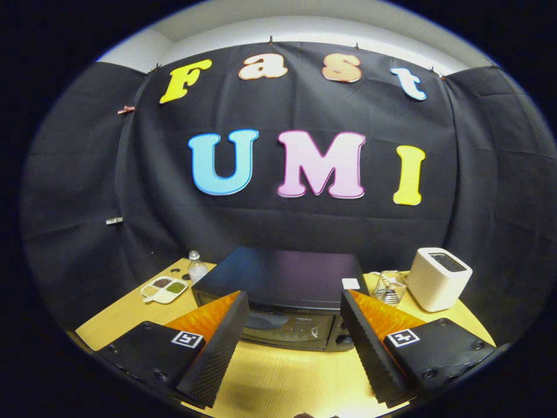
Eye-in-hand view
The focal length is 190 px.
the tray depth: 19.8 inches
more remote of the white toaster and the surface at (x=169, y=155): the surface at (x=169, y=155)
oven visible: yes
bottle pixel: (x=197, y=267)
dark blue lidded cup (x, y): not found
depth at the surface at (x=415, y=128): 26.1 inches
